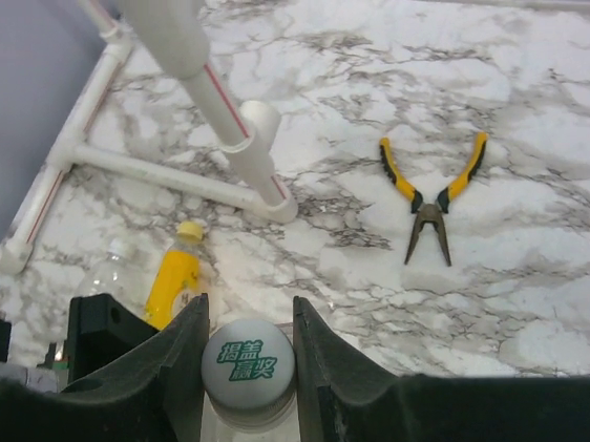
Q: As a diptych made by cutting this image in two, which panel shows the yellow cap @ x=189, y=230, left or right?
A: left
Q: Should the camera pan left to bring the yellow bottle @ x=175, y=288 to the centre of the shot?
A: yes
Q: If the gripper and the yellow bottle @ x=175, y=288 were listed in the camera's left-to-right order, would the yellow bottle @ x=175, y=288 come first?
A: yes
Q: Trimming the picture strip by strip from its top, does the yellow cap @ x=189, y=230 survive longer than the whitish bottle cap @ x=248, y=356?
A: no
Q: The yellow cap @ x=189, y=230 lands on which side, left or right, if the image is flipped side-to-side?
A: right
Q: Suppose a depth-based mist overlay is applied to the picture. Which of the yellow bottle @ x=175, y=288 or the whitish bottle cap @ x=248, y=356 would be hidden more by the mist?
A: the yellow bottle
